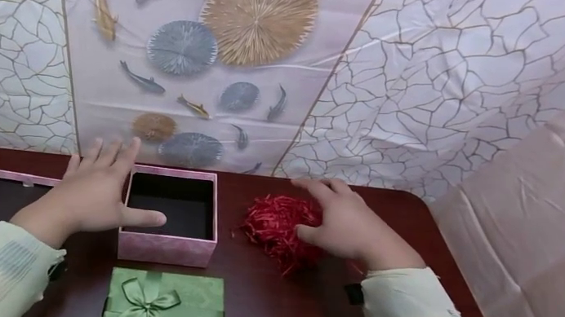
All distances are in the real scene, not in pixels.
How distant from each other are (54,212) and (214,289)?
0.779 feet

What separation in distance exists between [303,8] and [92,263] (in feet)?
1.704

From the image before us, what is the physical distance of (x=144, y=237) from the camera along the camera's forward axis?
55.3 centimetres

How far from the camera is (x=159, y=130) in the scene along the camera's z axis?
67.2 centimetres

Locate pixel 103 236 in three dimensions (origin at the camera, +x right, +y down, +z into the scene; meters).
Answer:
(-0.296, 0.148, 0.618)

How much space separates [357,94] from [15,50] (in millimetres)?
526

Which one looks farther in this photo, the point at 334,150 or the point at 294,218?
the point at 334,150

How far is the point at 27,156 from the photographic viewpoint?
672 millimetres

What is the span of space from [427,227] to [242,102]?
0.521m

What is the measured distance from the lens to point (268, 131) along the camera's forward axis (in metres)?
0.719

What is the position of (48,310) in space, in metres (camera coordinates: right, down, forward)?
(-0.334, 0.248, 0.519)

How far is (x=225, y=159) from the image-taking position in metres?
0.774

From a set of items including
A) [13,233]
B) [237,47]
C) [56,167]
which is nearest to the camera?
[13,233]

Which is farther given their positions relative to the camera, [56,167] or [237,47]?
[56,167]

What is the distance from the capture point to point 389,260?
518 mm

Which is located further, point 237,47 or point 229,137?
point 229,137

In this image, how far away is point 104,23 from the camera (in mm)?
483

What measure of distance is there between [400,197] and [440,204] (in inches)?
4.73

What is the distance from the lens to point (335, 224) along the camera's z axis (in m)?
0.559

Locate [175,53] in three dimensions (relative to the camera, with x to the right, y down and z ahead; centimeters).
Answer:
(-15.1, -16.8, 54.3)

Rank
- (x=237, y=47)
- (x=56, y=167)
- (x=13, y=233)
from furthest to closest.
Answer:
(x=56, y=167) > (x=237, y=47) > (x=13, y=233)

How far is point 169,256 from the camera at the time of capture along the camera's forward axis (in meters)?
0.601

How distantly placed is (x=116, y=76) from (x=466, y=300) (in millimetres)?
742
